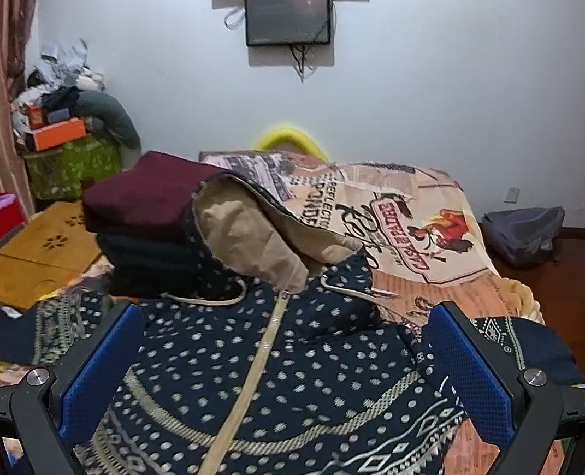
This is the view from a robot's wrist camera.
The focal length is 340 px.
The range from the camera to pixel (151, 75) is 1.551 metres.
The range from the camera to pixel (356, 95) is 1.467 metres.
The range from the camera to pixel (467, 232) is 0.736 metres.
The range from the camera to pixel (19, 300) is 0.582 metres.
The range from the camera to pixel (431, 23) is 1.228 metres.
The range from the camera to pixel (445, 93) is 1.379 metres.
